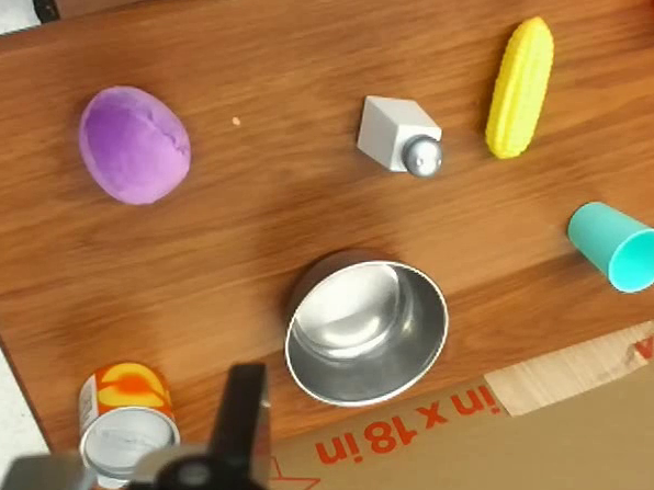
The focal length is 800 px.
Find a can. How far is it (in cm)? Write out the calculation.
Position in the image: (124, 398)
Edges: (109, 364), (135, 466)
Apparent size = sqrt((135 - 109)^2 + (466 - 364)^2) = 105 px
True size: about 7.3 cm
Depth = focal length * true size / apparent size = 800 * 7.3 / 105 = 55.6 cm
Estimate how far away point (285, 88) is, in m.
0.50
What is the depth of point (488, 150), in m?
0.56
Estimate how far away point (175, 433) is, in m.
0.55
